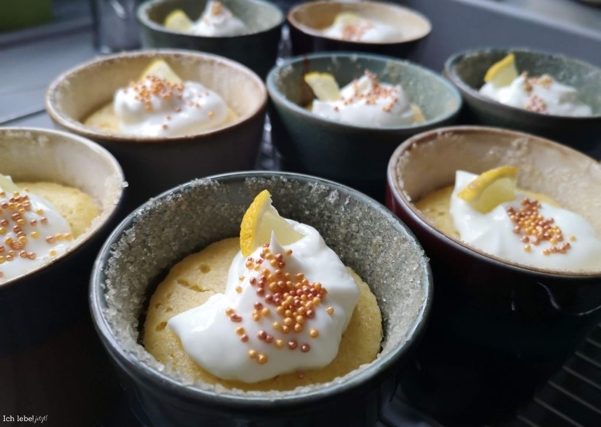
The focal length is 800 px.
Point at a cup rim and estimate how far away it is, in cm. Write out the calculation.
Location: (252, 399)
Endpoints: (94, 318), (430, 305)
Apparent span = sqrt((430 - 94)^2 + (318 - 305)^2) = 336 px
Physical span ≈ 8.2 cm
Depth = focal length * physical span / apparent span = 800 * 8.2 / 336 = 19.5 cm
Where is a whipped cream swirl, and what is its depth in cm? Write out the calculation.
Location: (263, 315)
Endpoints: (193, 358), (346, 270)
Apparent span = sqrt((346 - 193)^2 + (358 - 270)^2) = 177 px
Physical span ≈ 4.7 cm
Depth = focal length * physical span / apparent span = 800 * 4.7 / 177 = 21.2 cm
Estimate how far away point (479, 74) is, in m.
0.360
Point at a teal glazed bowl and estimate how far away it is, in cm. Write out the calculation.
Location: (343, 137)
Endpoints: (272, 128), (459, 101)
Apparent span = sqrt((459 - 272)^2 + (128 - 101)^2) = 189 px
Physical span ≈ 7.1 cm
Depth = focal length * physical span / apparent span = 800 * 7.1 / 189 = 30.1 cm
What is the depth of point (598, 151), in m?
0.312
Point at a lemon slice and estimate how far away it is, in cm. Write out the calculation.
Location: (264, 225)
Endpoints: (240, 225), (302, 234)
Apparent span = sqrt((302 - 240)^2 + (234 - 225)^2) = 63 px
Physical span ≈ 1.8 cm
Depth = focal length * physical span / apparent span = 800 * 1.8 / 63 = 22.9 cm
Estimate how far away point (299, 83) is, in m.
0.337
